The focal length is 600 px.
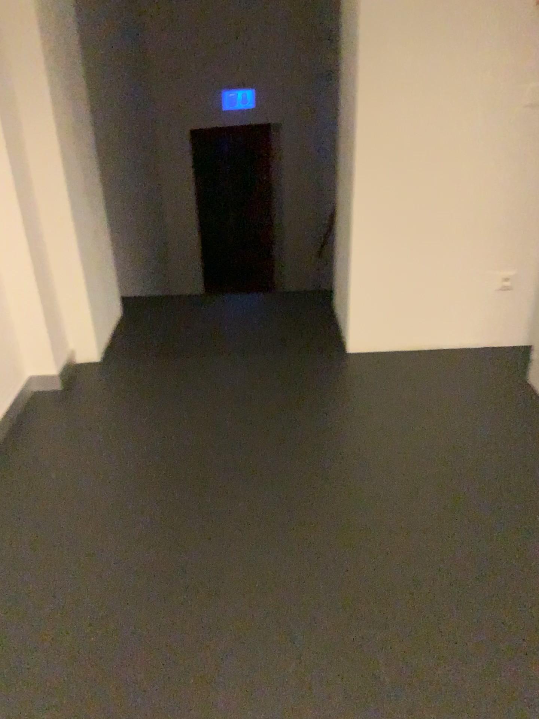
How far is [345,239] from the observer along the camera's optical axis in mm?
2908

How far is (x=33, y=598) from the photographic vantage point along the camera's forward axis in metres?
1.68

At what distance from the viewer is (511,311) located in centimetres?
289

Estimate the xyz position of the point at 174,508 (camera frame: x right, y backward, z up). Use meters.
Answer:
(-0.31, -2.00, -0.52)

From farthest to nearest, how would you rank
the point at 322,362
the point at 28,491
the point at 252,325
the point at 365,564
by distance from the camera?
the point at 252,325 → the point at 322,362 → the point at 28,491 → the point at 365,564

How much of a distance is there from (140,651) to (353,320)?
1801 mm

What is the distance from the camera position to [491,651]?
149cm

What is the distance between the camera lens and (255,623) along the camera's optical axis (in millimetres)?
1588

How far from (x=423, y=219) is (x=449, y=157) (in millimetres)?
275

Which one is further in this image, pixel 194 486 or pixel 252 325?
pixel 252 325

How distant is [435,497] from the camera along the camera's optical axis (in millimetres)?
2008

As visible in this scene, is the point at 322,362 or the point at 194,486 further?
the point at 322,362

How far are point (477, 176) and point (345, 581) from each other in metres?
1.80

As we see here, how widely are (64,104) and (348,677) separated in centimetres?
238

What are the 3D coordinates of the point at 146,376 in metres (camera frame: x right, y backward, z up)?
(-0.57, -2.79, -0.11)

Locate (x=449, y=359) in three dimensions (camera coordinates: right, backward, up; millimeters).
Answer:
(860, -2859, -37)

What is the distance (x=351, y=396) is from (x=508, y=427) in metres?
0.64

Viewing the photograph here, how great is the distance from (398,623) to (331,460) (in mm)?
713

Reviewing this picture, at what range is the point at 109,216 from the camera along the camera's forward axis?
4.21 m

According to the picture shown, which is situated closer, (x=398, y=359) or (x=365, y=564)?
(x=365, y=564)

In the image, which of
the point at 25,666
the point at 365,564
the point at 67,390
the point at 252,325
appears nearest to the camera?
the point at 25,666

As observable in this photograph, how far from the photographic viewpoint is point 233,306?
11.7 feet

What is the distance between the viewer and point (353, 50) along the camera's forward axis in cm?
245
